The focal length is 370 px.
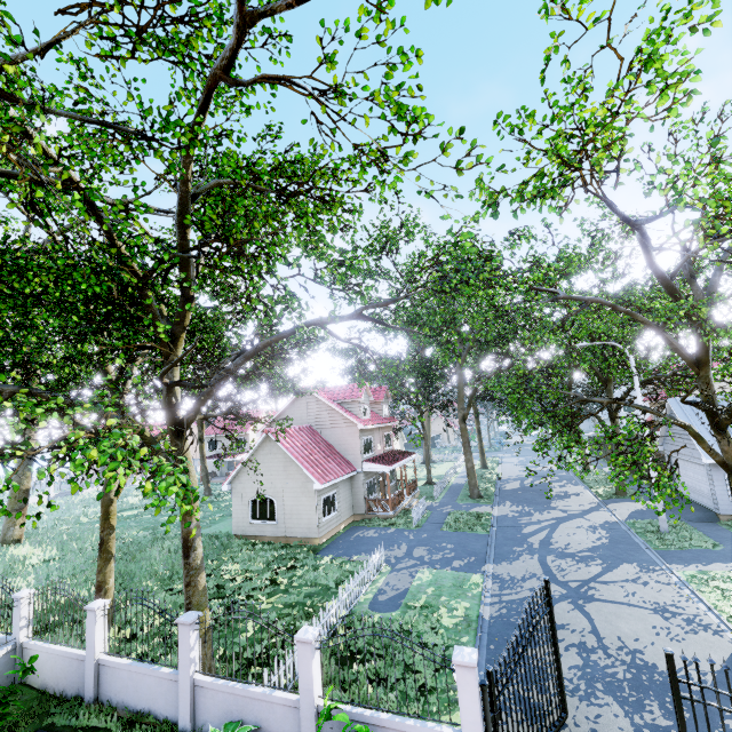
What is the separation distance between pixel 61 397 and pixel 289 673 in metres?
8.90

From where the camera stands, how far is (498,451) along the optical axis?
60.6 meters

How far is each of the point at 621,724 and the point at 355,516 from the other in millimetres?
18561

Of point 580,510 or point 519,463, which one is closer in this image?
point 580,510

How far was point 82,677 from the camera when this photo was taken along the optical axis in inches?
391

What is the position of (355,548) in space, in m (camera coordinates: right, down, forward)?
(-0.58, 9.71, 19.48)

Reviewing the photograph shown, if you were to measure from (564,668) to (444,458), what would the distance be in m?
48.6

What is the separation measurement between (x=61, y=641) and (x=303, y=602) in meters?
8.07

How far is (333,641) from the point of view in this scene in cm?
1124

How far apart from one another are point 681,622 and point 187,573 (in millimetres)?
14872

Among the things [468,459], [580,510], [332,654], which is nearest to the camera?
[332,654]

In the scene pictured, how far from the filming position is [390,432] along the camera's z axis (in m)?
32.5

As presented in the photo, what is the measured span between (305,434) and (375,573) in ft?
36.7

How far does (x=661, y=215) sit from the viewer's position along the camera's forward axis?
7.22 meters

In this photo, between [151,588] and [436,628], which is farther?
[151,588]

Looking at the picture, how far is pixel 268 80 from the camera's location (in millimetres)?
6922

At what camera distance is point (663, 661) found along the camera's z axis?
9688 millimetres

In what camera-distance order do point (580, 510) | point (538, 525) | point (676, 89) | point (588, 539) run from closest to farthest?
point (676, 89) → point (588, 539) → point (538, 525) → point (580, 510)

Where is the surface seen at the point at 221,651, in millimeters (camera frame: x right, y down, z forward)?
(-4342, 8564, 10984)

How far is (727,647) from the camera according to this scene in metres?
10.0

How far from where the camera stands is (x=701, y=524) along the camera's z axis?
1916cm

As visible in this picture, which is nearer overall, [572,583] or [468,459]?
[572,583]

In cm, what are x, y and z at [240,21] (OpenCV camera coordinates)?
(-227, -625, 663)
